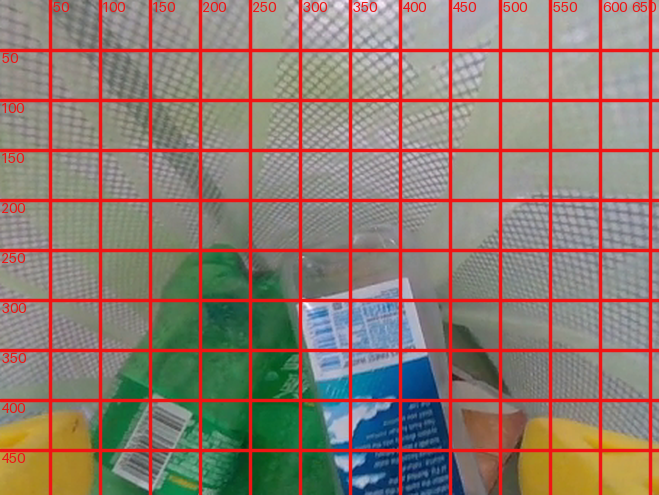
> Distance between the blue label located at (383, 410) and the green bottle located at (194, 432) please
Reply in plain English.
distance from the blue label located at (383, 410) to the green bottle located at (194, 432) is roughly 7.3 cm
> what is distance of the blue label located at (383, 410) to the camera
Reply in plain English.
From where the picture was taken, the blue label located at (383, 410) is about 19.9 cm away.
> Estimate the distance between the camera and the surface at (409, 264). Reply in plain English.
Seen from the camera, the surface at (409, 264) lies at a depth of 21.5 cm.
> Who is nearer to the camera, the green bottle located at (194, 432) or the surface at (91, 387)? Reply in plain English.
Weighing the green bottle located at (194, 432) against the surface at (91, 387) for camera distance, the nearer is the green bottle located at (194, 432).
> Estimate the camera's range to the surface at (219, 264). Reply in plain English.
Along the camera's viewing axis, the surface at (219, 264) is 25.4 cm out.
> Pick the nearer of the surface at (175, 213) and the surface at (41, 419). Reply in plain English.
Between the surface at (175, 213) and the surface at (41, 419), the one more in the foreground is the surface at (41, 419).
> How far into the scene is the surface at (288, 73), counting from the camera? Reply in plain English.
Along the camera's viewing axis, the surface at (288, 73) is 16.0 cm out.
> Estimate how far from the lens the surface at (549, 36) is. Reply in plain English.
Looking through the camera, the surface at (549, 36) is about 10.9 cm away.
